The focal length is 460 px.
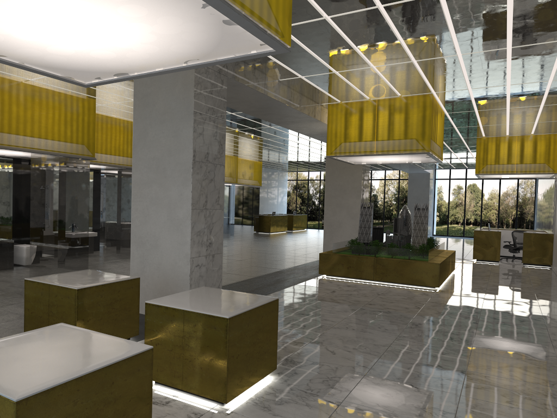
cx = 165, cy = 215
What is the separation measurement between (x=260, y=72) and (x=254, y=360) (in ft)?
26.5

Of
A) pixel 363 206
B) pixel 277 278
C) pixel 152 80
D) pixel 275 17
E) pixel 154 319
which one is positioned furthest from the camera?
pixel 363 206

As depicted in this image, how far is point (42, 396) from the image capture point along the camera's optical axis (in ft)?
10.9

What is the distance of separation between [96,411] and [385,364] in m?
5.53

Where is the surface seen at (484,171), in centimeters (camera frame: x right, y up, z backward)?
(1512, 210, -2202)

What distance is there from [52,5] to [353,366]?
21.7 ft

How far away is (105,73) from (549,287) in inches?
662

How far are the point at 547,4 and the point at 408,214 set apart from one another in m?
11.7

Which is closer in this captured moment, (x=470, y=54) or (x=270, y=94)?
(x=470, y=54)

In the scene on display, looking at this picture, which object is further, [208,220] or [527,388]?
[208,220]

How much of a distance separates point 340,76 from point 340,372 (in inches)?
326

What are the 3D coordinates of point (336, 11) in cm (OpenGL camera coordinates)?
(300, 357, -811)

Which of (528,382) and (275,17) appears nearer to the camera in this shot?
(275,17)

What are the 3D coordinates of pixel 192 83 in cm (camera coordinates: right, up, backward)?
(55, 271, -946)

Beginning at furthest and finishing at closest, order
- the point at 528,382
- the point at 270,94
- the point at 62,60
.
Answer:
the point at 270,94 > the point at 528,382 > the point at 62,60

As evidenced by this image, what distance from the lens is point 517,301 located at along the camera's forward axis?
12788 mm

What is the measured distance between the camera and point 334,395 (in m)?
6.14

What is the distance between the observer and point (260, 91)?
11.9m

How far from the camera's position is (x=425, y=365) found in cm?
742

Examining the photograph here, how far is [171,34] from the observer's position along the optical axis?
4.53 m

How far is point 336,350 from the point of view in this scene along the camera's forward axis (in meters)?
8.05

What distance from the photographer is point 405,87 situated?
13195 millimetres

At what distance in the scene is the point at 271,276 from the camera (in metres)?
16.1
